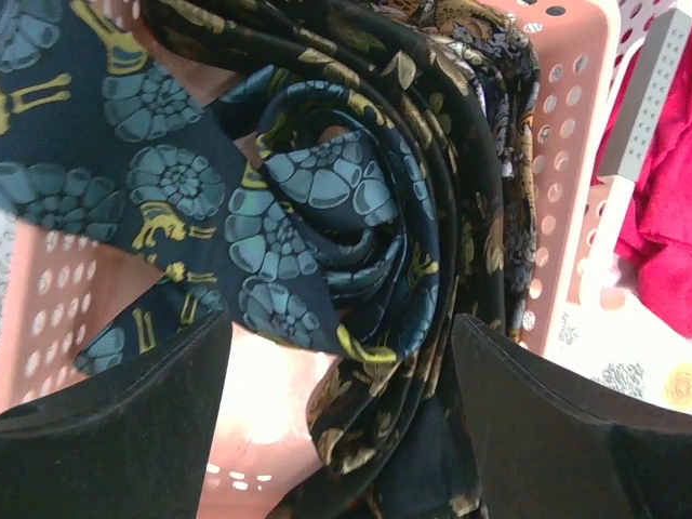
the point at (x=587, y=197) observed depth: 9 inches
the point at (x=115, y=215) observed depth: 7 inches
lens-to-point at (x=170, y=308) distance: 9 inches
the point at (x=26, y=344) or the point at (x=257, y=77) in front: the point at (x=26, y=344)
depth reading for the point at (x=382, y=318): 9 inches
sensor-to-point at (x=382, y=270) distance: 9 inches
